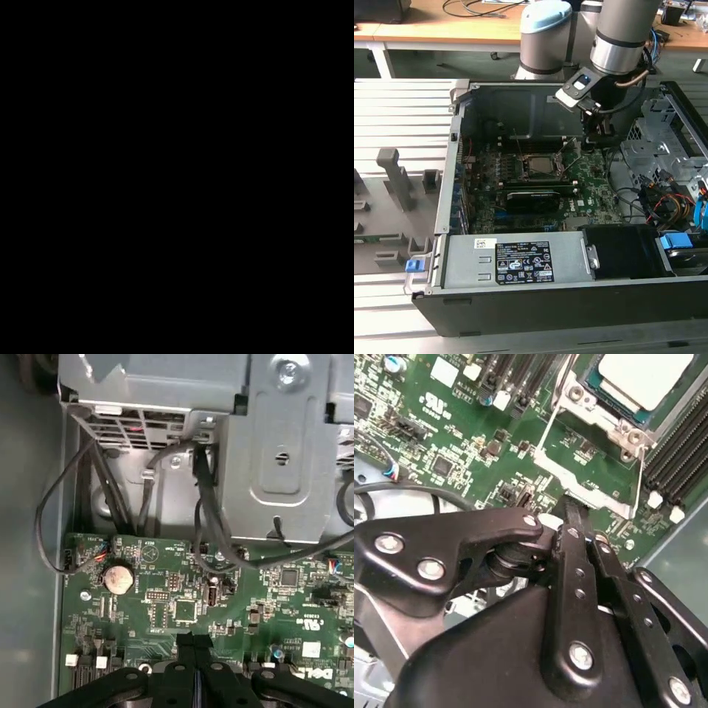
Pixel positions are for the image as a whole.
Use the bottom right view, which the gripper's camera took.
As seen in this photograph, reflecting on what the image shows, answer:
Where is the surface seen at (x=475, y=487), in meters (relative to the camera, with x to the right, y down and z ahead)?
(-0.039, -0.031, 0.212)

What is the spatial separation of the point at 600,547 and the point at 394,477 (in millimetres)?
139

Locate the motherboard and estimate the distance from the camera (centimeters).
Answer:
(449, 436), 19.6 centimeters

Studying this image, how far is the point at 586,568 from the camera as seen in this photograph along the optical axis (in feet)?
0.315

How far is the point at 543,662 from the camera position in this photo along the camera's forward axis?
0.062 metres

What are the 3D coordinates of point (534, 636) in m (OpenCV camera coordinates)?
(0.001, 0.025, 0.070)

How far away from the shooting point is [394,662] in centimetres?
6.3

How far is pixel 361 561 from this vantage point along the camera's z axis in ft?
0.219

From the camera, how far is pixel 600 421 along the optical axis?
178 mm

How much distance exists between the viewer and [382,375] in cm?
18.2

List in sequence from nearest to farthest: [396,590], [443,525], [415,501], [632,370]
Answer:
1. [396,590]
2. [443,525]
3. [632,370]
4. [415,501]

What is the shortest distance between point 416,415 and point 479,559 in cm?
13.6

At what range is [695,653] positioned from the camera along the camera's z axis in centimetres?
9.2

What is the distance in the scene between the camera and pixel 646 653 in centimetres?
7.0

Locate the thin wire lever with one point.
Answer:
[550,420]

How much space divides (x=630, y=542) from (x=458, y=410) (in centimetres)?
15.5

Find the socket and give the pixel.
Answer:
(609, 497)

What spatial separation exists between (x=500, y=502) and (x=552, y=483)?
4.1cm

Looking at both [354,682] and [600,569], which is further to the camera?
[354,682]

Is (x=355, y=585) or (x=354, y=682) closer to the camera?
(x=355, y=585)
